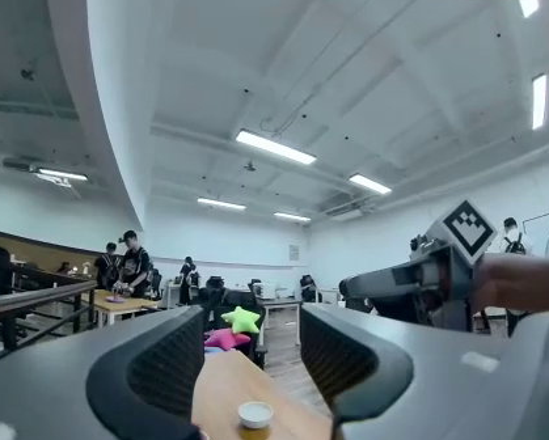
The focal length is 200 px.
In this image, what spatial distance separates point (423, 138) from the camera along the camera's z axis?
11.755 ft

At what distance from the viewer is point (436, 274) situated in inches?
7.17

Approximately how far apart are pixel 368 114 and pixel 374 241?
369.6 cm

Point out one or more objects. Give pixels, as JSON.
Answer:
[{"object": "bowl", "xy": [256, 414]}]

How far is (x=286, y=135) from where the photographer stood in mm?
3647

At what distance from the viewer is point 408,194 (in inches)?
183.07

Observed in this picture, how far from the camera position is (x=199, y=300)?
2.184 m

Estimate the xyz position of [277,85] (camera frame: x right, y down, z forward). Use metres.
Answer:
(0.069, -1.948, 2.535)

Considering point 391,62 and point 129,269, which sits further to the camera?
point 129,269

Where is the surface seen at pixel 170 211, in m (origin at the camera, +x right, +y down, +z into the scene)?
(-3.084, -0.245, 5.425)

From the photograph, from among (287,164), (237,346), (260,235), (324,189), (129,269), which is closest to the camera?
(237,346)

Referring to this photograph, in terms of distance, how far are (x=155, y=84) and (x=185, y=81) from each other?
44.8cm

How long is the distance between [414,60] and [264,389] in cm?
375.5

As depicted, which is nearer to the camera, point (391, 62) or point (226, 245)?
point (391, 62)

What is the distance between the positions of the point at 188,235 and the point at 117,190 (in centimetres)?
350.9

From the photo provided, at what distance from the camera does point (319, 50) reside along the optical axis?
2.024m

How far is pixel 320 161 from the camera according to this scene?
4509 mm

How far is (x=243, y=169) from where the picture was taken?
4.593m
